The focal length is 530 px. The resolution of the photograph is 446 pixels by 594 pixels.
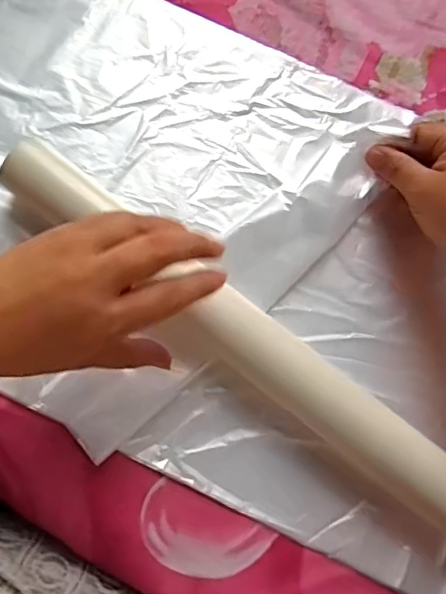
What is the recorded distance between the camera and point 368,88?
1.323ft

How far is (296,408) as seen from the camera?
340 mm

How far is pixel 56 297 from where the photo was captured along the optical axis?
0.233 m

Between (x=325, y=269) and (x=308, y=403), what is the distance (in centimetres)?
9.2

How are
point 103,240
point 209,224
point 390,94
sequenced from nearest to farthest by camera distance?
point 103,240 < point 209,224 < point 390,94

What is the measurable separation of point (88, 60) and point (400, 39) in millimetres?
241

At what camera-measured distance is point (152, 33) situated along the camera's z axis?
1.254ft

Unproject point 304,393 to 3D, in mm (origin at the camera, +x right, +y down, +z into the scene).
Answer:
(50, 59, 338)

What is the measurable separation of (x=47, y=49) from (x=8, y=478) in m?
0.302

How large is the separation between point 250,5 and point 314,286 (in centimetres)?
22.5

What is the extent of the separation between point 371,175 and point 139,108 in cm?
17.1

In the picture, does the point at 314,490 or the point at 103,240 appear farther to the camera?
the point at 314,490

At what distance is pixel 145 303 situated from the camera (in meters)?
0.245

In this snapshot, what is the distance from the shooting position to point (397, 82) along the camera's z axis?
406mm

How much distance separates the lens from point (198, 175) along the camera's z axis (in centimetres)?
37.0

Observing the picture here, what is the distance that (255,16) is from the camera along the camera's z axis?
0.399 m

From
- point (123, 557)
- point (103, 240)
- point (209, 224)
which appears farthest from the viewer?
point (209, 224)

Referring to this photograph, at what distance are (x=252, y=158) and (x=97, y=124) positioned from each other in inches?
4.51

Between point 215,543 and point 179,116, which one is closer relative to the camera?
point 215,543

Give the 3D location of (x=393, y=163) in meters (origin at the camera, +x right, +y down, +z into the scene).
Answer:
(0.111, -0.089, 0.354)

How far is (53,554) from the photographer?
347 millimetres

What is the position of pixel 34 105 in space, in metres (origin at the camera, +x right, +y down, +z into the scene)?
(-0.136, -0.138, 0.363)

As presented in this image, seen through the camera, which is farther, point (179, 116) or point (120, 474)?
point (179, 116)
